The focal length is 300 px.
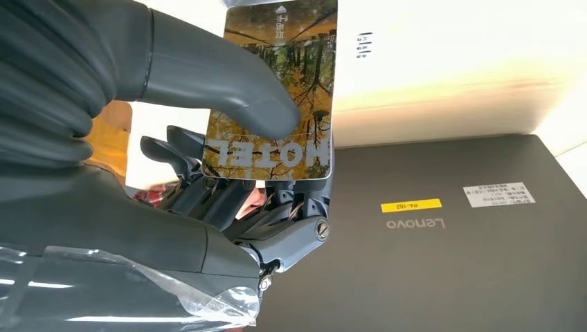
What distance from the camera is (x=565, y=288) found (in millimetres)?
248

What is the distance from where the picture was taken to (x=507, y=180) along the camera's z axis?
32.8 cm

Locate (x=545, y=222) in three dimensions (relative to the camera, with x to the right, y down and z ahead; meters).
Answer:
(0.247, 0.052, 0.288)

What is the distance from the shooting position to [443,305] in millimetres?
254

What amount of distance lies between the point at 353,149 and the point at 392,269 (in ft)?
0.568

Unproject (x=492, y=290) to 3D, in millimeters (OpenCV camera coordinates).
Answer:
(173, 104, 255)

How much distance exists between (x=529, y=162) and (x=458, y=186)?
9.1 cm

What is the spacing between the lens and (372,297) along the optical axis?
0.887 feet

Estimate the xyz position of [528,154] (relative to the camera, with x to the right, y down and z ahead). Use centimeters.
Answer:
(27.8, -1.8, 34.7)

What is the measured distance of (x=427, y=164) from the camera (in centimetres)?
36.4

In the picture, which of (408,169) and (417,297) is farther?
(408,169)

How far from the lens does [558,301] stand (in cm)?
24.2

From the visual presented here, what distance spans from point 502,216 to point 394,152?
138mm

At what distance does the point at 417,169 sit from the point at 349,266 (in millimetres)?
150

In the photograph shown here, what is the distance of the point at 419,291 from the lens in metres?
0.266

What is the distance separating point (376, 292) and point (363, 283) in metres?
0.014

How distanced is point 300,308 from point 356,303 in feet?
0.172

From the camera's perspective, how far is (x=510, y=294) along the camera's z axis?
0.251 metres

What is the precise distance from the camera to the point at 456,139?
0.382 m

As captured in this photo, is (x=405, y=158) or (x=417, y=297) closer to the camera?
(x=417, y=297)
